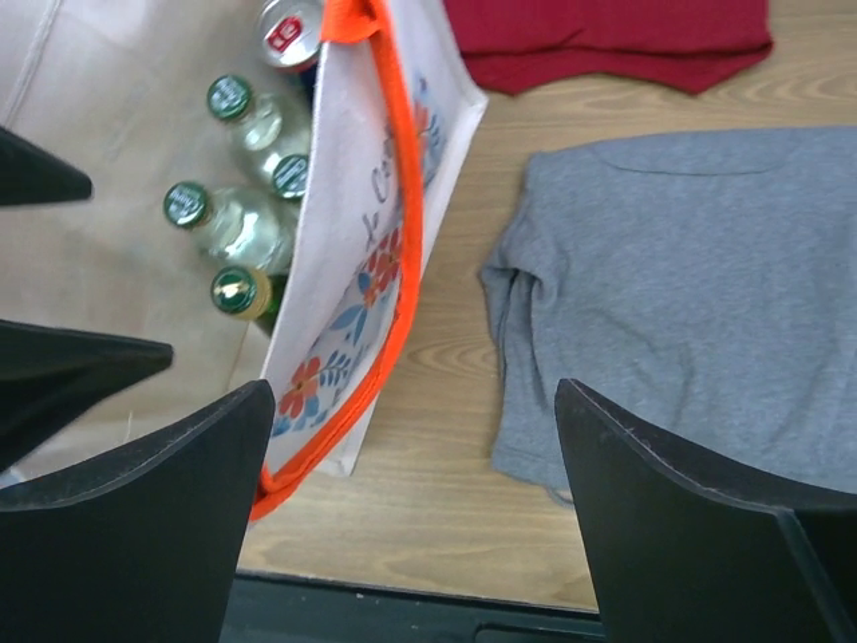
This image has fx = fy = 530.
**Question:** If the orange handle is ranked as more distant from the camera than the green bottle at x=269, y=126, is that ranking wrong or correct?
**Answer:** wrong

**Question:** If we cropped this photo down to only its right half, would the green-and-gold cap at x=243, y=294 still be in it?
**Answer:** no

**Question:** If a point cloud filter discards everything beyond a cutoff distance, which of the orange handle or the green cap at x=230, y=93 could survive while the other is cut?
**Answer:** the orange handle

